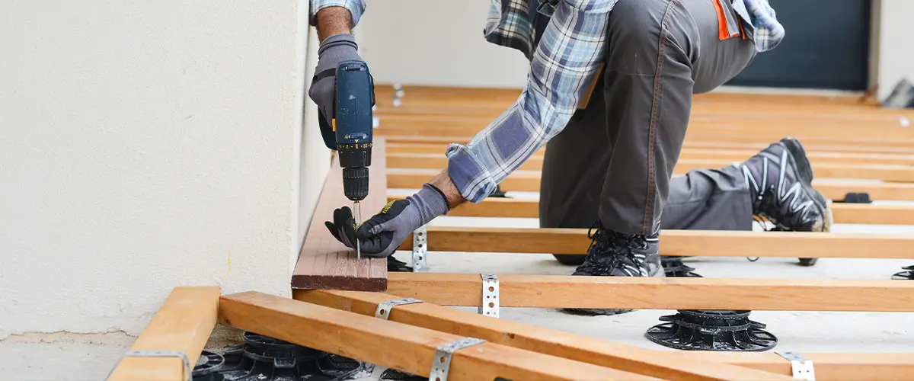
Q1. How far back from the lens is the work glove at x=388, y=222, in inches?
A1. ~65.5 in

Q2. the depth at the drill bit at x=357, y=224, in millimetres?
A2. ~1701 mm

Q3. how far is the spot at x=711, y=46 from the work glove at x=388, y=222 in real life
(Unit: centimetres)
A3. ~57.4 cm

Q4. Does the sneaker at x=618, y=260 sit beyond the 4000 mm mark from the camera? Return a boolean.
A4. False

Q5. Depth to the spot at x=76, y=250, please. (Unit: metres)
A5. ~1.570 m

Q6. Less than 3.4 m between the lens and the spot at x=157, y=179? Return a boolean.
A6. True

